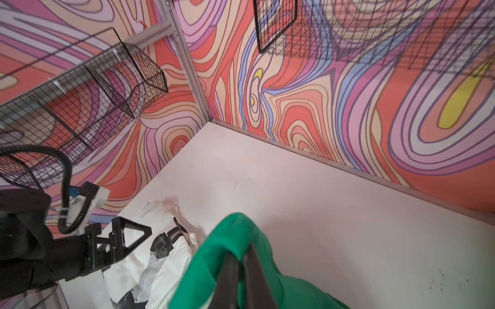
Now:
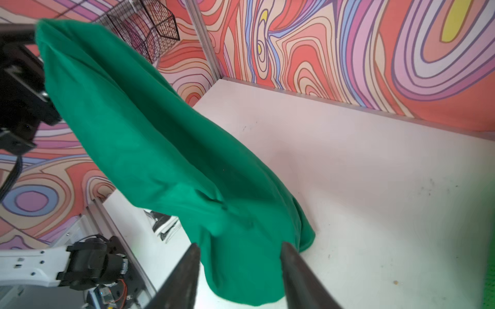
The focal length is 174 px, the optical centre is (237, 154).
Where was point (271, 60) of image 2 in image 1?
[263, 113]
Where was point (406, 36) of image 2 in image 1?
[403, 116]
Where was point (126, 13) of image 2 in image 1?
[108, 63]
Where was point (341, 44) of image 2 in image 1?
[337, 111]
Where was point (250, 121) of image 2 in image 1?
[242, 176]
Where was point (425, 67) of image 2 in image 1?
[421, 145]
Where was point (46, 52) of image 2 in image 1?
moved
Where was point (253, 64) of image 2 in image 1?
[245, 113]
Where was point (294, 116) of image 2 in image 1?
[289, 174]
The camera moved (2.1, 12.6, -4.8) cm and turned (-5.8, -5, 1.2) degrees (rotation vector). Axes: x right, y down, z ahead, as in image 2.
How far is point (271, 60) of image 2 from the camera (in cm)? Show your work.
Match in image 1: (263, 113)
Lens distortion: small, but non-square pixels can throw off triangulation
Estimated depth ≈ 66.0 cm
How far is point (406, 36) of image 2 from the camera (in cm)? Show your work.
Match in image 1: (403, 116)
Lens distortion: small, but non-square pixels can throw off triangulation
Estimated depth ≈ 39.7 cm
